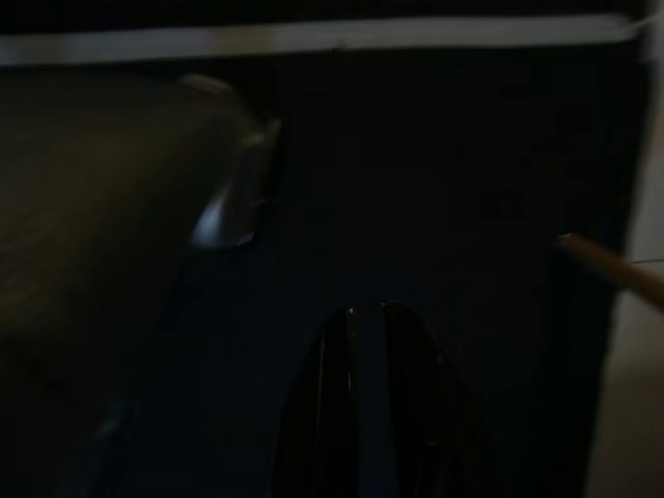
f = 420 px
the surface at (375, 61) depth value (mm) ... 548
the surface at (400, 36) depth value (mm) ... 544
the surface at (364, 94) depth value (mm) ... 556
